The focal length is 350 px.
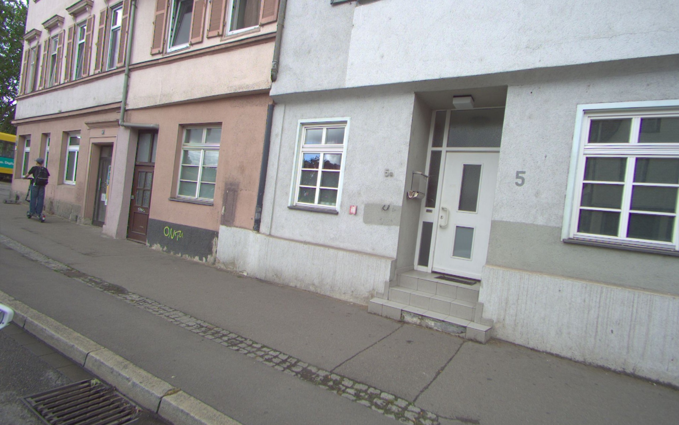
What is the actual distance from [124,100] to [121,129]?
2.52 ft

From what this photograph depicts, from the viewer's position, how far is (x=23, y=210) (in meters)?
12.8

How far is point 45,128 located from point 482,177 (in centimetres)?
1591

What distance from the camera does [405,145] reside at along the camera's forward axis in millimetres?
5644

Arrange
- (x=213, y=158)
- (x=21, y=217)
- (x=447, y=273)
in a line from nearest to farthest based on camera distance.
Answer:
(x=447, y=273) < (x=213, y=158) < (x=21, y=217)

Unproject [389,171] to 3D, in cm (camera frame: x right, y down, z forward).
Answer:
(80, -80, 577)

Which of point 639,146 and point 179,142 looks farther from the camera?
point 179,142

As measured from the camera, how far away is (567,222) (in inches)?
175

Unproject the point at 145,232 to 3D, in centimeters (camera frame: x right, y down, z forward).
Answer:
(-539, 27, 964)

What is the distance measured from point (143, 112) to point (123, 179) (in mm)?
1877

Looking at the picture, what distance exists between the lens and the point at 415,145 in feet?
18.9

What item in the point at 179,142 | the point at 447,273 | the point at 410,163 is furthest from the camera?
the point at 179,142

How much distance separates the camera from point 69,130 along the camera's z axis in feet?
39.8

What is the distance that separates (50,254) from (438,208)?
7.95m

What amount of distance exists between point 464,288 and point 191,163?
22.7 feet

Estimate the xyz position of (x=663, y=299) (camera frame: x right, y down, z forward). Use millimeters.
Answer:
(3504, 810, 3790)

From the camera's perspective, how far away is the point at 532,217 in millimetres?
4671

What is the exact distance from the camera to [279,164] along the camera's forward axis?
7068 mm

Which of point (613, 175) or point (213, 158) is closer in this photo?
point (613, 175)

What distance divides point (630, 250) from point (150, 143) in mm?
10497

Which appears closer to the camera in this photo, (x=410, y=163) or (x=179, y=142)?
(x=410, y=163)

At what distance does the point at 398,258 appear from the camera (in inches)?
223

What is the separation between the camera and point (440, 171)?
750 cm
